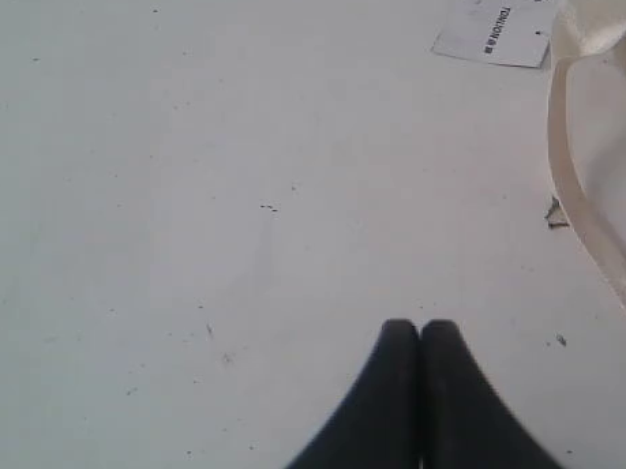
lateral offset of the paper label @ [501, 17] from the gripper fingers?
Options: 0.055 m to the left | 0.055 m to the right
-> 0.055 m to the right
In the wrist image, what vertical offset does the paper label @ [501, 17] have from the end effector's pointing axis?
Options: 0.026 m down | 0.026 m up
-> 0.026 m up
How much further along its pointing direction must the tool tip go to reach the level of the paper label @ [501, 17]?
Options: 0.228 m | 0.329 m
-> 0.329 m
